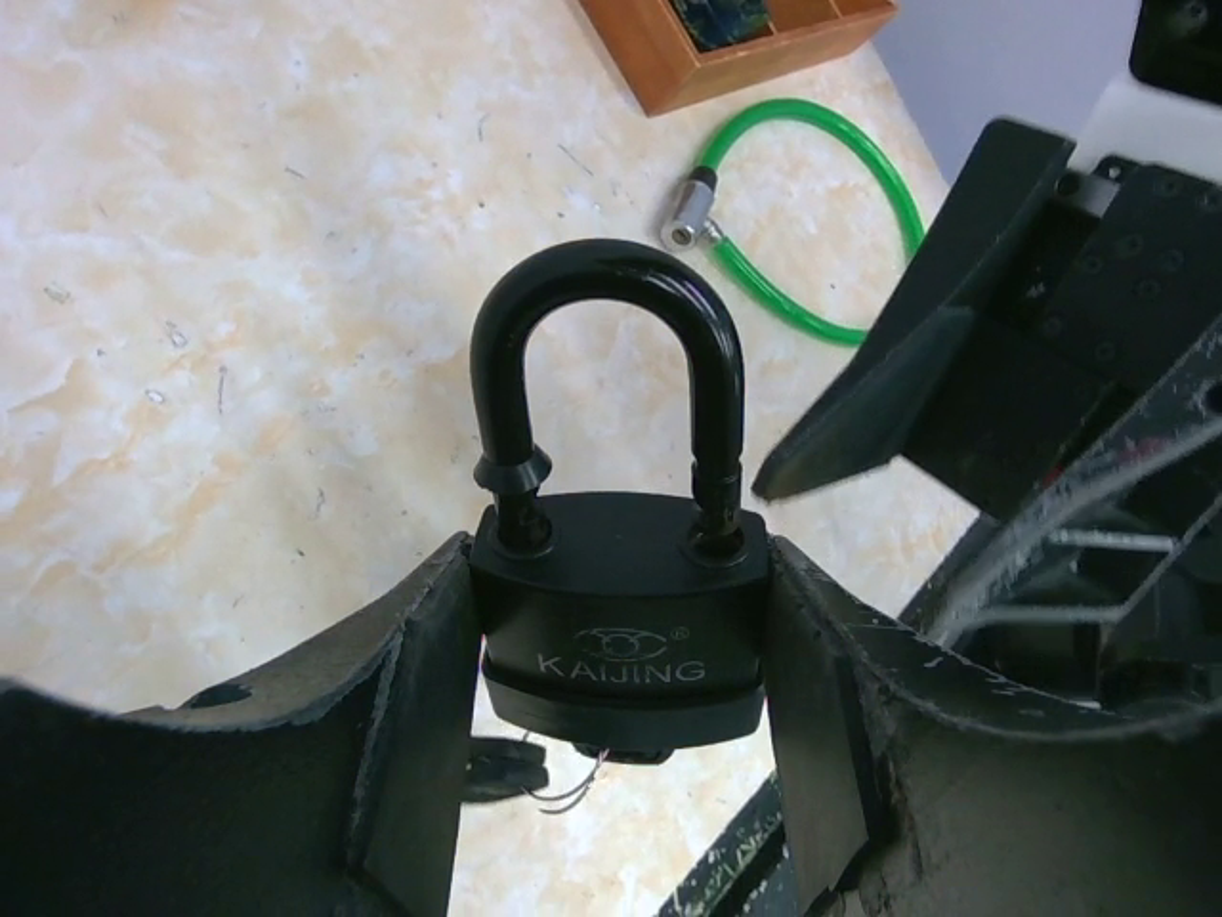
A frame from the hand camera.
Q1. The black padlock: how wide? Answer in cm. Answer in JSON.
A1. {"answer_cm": 4.1}

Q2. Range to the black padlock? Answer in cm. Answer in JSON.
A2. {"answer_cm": 12.0}

